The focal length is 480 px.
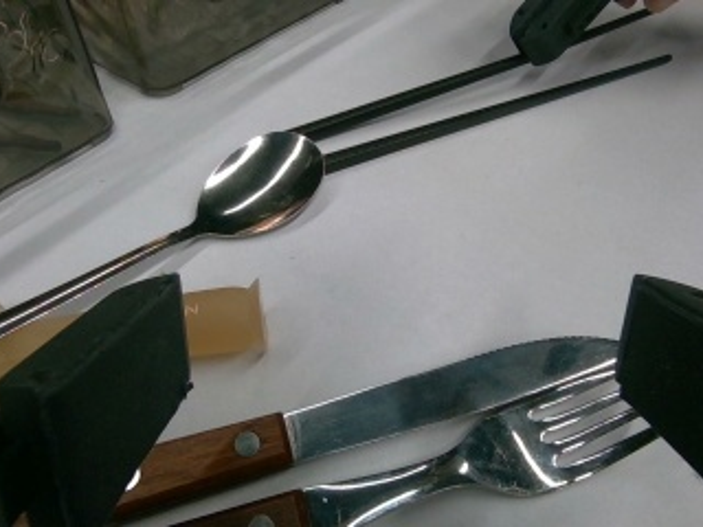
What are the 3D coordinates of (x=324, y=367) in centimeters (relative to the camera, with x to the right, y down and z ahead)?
(-0.8, 3.0, 13.7)

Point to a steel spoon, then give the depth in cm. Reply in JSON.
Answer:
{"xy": [262, 183], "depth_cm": 17.0}

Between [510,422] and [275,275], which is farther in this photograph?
[275,275]

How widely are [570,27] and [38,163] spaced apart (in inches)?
9.12

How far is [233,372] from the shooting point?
0.134m

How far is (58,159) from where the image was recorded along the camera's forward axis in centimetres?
18.0

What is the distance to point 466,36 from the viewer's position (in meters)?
0.272

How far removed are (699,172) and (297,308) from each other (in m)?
0.189

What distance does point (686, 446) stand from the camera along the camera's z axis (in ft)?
0.233

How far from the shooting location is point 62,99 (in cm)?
17.1

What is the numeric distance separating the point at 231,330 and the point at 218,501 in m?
0.042

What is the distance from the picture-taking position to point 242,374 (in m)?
0.133

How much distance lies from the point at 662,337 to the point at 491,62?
21.9cm

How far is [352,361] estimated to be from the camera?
13.8cm

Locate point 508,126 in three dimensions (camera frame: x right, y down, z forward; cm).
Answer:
(7.3, -6.4, 21.9)

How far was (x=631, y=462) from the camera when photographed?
4.88 inches

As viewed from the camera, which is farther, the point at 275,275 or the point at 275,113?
the point at 275,113

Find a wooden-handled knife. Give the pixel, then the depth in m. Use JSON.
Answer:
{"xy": [422, 400], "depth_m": 0.127}

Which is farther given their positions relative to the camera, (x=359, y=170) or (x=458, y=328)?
(x=359, y=170)
